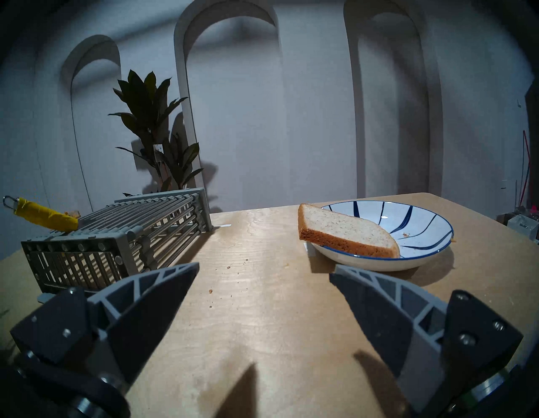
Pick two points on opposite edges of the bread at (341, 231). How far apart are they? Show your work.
Actual size ≈ 12.5 cm
Edge pixels: (298, 220), (398, 247)
Apparent size = sqrt((398 - 298)^2 + (247 - 220)^2) = 104 px
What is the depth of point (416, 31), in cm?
137.6
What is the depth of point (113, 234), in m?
0.202
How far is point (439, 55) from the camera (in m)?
1.262
